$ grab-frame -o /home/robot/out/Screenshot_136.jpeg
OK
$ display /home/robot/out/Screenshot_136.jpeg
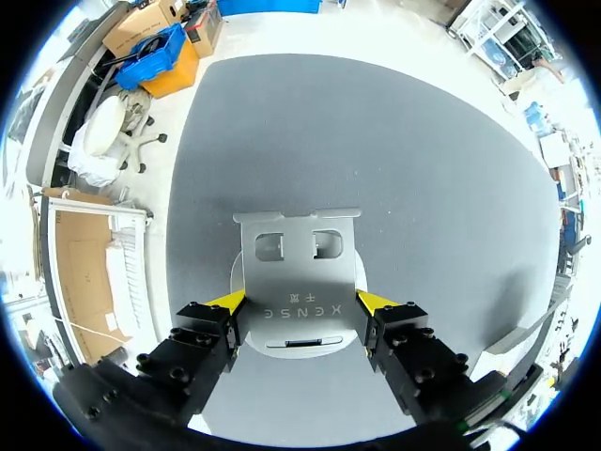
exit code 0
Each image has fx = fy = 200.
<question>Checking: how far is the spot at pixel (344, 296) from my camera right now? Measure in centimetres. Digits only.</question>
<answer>10.0</answer>
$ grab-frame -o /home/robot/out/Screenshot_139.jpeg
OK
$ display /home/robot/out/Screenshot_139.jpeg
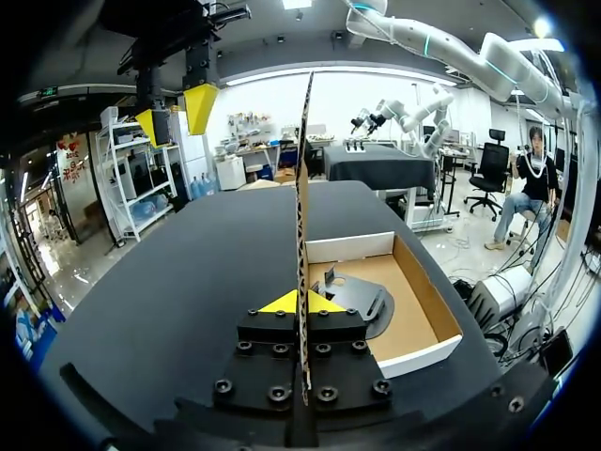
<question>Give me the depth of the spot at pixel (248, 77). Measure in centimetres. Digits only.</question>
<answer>375.2</answer>
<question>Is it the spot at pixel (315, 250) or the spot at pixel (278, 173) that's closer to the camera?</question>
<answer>spot at pixel (315, 250)</answer>
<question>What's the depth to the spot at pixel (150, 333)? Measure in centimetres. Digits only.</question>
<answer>17.1</answer>
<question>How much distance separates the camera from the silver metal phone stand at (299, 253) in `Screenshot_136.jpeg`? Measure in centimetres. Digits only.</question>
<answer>9.5</answer>
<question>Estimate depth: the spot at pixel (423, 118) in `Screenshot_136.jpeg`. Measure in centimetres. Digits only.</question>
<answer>19.3</answer>
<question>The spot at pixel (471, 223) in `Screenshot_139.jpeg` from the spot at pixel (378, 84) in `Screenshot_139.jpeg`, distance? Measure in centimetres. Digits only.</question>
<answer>412.2</answer>
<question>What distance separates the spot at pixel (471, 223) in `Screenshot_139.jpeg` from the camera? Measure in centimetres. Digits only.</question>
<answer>172.9</answer>
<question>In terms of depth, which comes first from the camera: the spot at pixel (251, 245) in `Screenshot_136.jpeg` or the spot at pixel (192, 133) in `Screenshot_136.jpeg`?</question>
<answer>spot at pixel (251, 245) in `Screenshot_136.jpeg`</answer>
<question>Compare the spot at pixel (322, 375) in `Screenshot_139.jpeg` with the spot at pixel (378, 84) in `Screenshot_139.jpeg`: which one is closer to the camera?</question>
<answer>spot at pixel (322, 375) in `Screenshot_139.jpeg`</answer>
